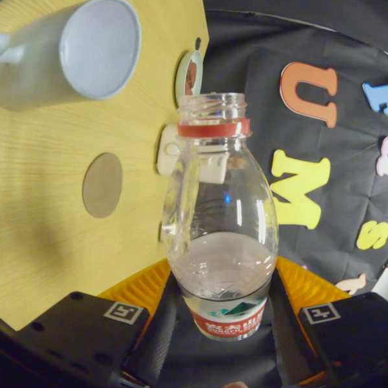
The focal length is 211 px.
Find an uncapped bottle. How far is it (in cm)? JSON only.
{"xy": [220, 219], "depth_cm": 8.8}
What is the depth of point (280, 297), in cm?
8.8
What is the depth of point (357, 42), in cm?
80.3
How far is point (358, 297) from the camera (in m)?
0.06
